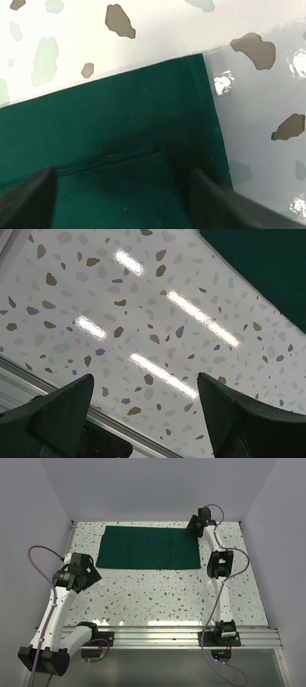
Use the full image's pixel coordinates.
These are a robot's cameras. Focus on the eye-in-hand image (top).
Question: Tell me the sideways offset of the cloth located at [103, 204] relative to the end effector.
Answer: Left: 1.0 cm.

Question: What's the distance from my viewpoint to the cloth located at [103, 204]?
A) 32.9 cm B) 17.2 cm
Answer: B)

